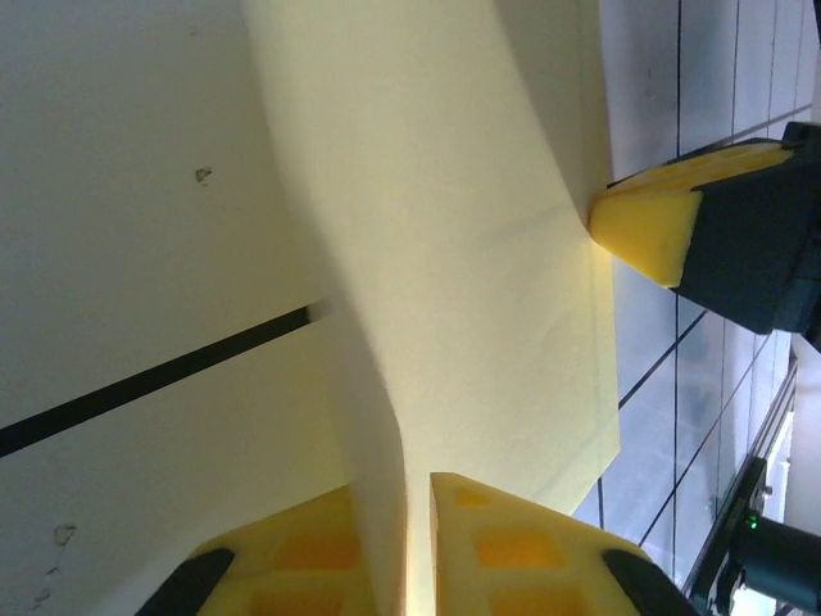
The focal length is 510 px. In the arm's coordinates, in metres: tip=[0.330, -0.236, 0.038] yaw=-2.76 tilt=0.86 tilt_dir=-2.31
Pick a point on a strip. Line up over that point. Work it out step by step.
Strip: at (35, 429)
Going straight down, the gripper lands at: (320, 452)
Offset right in the image ≈ -0.052 m
Offset up in the image ≈ 0.019 m
Image right, in the arm's axes = (cos(yaw), sin(yaw)) = (cos(-2.76), sin(-2.76)) = (-0.928, -0.372)
Image up, in the arm's axes = (-sin(yaw), cos(yaw)) = (0.372, -0.928)
Move = offset right × image right + offset up × image up = -0.052 × (-0.928, -0.372) + 0.019 × (0.372, -0.928) = (0.055, 0.002) m
Goal = tip + move = (0.330, -0.236) + (0.055, 0.002) = (0.385, -0.234) m
Distance to move = √(0.055² + 0.002²) = 0.055 m
Lined up before the move (within 0.02 m)? 0.055 ≥ 0.02, so no
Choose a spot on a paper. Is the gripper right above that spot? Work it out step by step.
Paper: at (440, 127)
Going straight down, the gripper lands at: (320, 452)
Offset right in the image ≈ 0.036 m
Offset up in the image ≈ 0.075 m
Image right, in the arm's axes = (cos(yaw), sin(yaw)) = (cos(-2.76), sin(-2.76)) = (-0.928, -0.372)
Image up, in the arm's axes = (-sin(yaw), cos(yaw)) = (0.372, -0.928)
Move = offset right × image right + offset up × image up = 0.036 × (-0.928, -0.372) + 0.075 × (0.372, -0.928) = (-0.006, -0.083) m
Goal = tip + move = (0.330, -0.236) + (-0.006, -0.083) = (0.324, -0.319) m
Distance to move = √((-0.006)² + (-0.083)²) = 0.083 m
Lined up (within 0.02 m)? 0.083 ≥ 0.02, so no
